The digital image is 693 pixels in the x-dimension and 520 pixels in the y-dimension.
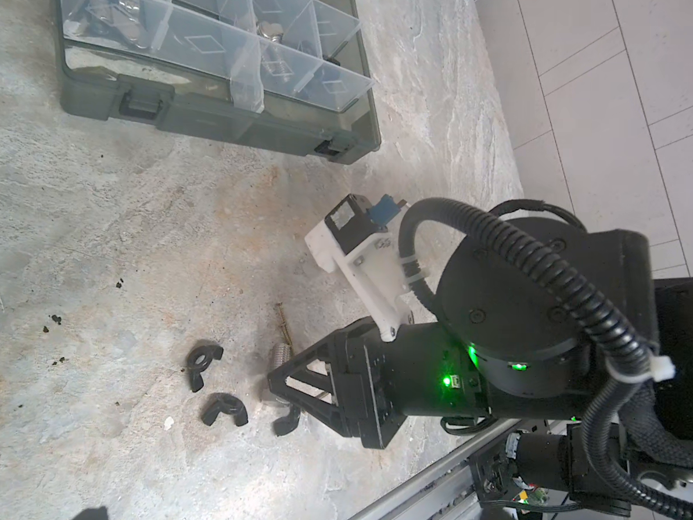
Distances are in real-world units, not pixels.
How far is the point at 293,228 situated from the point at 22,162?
0.223 metres

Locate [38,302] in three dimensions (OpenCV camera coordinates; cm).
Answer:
(-20.4, 2.6, 22.9)

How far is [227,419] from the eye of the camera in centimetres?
29.5

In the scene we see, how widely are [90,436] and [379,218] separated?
0.778ft

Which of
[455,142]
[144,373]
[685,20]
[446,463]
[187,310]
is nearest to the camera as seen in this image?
[144,373]

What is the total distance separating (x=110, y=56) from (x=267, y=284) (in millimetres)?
214

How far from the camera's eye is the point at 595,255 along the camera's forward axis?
0.174 meters

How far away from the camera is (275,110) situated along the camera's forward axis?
0.416 m

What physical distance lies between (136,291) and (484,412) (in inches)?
9.95

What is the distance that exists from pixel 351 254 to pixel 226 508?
206 mm

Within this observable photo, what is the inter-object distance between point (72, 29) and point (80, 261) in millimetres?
162

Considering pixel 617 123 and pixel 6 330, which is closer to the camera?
pixel 6 330

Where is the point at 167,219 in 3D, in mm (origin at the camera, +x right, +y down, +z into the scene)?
(-148, -29, 304)

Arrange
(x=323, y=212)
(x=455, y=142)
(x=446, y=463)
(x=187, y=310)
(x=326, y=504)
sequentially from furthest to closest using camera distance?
(x=455, y=142) > (x=446, y=463) > (x=323, y=212) > (x=326, y=504) > (x=187, y=310)

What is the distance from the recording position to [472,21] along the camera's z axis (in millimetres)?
813

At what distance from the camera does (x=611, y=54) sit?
2.479ft

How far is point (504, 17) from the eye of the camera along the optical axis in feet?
2.834

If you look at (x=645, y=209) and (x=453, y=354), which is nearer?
(x=453, y=354)

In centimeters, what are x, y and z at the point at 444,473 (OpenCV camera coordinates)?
(11.1, 23.6, 45.1)

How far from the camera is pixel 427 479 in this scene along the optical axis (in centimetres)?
43.0

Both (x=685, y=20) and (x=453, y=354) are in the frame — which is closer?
(x=453, y=354)

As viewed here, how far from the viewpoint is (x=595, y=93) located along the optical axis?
0.770 metres

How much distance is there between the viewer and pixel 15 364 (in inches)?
8.33
